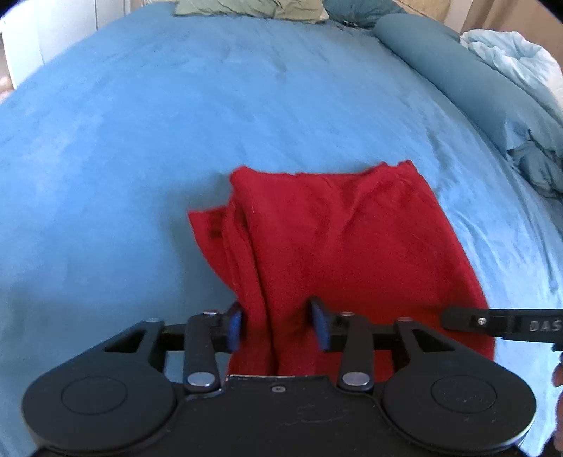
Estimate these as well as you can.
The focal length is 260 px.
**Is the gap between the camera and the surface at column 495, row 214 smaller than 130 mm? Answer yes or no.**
No

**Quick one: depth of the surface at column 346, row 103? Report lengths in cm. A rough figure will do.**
36 cm

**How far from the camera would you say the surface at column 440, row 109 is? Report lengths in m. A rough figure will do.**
0.46 m

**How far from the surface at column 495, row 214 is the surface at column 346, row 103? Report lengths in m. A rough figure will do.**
0.29 m

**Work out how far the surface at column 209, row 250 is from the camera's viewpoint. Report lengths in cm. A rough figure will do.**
17 cm

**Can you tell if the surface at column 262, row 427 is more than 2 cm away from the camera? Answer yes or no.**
Yes

